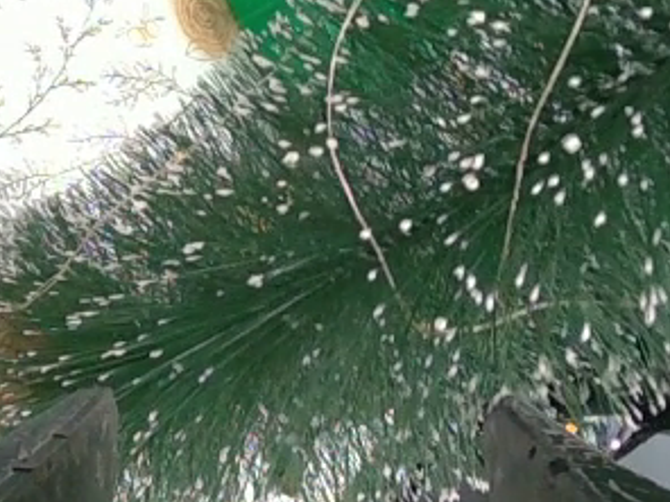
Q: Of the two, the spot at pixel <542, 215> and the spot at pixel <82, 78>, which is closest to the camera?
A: spot at pixel <542, 215>
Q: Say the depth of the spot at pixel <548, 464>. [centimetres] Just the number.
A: 11
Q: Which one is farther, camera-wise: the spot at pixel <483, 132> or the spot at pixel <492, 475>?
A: spot at pixel <483, 132>
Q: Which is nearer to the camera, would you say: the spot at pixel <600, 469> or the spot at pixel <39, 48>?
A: spot at pixel <600, 469>
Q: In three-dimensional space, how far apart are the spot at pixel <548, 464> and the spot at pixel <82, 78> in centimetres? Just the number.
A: 32
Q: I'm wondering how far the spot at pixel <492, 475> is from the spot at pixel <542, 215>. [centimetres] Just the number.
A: 5
